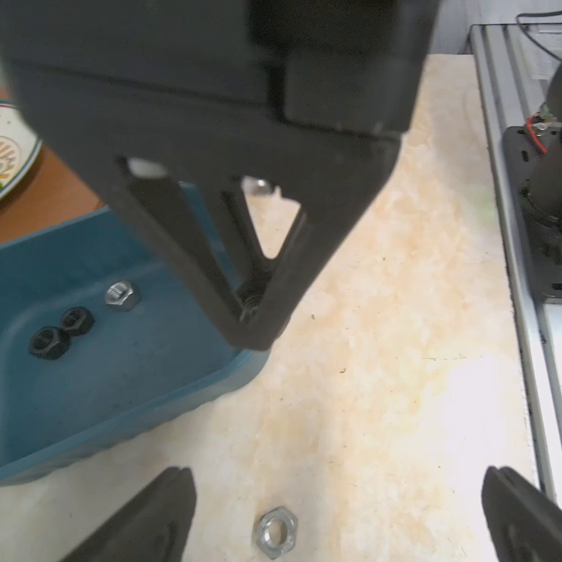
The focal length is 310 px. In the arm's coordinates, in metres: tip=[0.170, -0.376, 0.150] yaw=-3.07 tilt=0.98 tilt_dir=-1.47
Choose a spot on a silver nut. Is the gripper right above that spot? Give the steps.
Silver nut: at (275, 529)
Spot straight below the gripper: (338, 478)
Offset right in the picture ≈ -0.040 m
Offset up in the picture ≈ -0.026 m
Picture right, in the arm's axes = (cos(yaw), sin(yaw)) = (cos(-3.07), sin(-3.07)) = (-0.997, -0.072)
Picture up, in the arm's axes = (-sin(yaw), cos(yaw)) = (0.072, -0.997)
Move = offset right * picture right + offset up * picture up = -0.040 * (-0.997, -0.072) + (-0.026) * (0.072, -0.997) = (0.038, 0.029) m
Goal = tip + move = (0.170, -0.376) + (0.038, 0.029) = (0.208, -0.347) m
Distance to move = sqrt(0.038^2 + 0.029^2) = 0.048 m
Lined up (within 0.02 m)? 0.048 >= 0.02, so no
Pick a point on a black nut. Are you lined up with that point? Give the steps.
Black nut: at (50, 342)
Spot straight below the gripper: (338, 478)
Offset right in the picture ≈ -0.235 m
Offset up in the picture ≈ 0.093 m
Picture right, in the arm's axes = (cos(yaw), sin(yaw)) = (cos(-3.07), sin(-3.07)) = (-0.997, -0.072)
Picture up, in the arm's axes = (-sin(yaw), cos(yaw)) = (0.072, -0.997)
Move = offset right * picture right + offset up * picture up = -0.235 * (-0.997, -0.072) + 0.093 * (0.072, -0.997) = (0.241, -0.076) m
Goal = tip + move = (0.170, -0.376) + (0.241, -0.076) = (0.411, -0.452) m
Distance to move = sqrt(0.241^2 + (-0.076)^2) = 0.253 m
Lined up (within 0.02 m)? 0.253 >= 0.02, so no
